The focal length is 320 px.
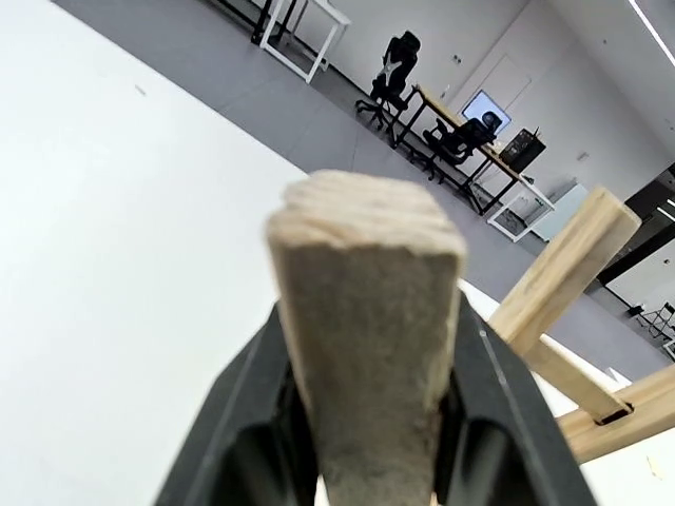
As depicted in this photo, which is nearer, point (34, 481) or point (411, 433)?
point (411, 433)

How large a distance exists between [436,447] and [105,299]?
10.14 inches

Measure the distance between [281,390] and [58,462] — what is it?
19.2 cm

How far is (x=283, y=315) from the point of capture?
0.054 meters

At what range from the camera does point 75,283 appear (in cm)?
22.6

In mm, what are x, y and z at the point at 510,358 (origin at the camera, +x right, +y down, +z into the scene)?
(29, 16, 59)

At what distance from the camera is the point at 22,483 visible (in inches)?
5.83

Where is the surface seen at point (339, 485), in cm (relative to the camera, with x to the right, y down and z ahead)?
(-0.3, 4.6, 6.9)

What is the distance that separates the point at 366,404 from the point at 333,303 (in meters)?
0.021

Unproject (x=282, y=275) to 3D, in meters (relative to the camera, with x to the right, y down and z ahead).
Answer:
(-0.011, 0.001, 0.051)

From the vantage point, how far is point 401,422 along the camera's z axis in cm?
5.9

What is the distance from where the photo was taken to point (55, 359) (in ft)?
0.622

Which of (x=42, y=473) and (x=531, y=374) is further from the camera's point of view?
(x=42, y=473)

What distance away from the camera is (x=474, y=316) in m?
0.067

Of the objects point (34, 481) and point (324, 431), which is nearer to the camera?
point (324, 431)

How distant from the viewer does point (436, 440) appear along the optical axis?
2.39 inches

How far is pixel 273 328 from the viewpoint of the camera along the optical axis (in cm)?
6.4

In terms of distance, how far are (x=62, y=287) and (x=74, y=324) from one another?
0.031m

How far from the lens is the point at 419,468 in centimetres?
6.4

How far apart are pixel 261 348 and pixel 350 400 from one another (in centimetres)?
1.9

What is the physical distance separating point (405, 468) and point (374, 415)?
16 millimetres
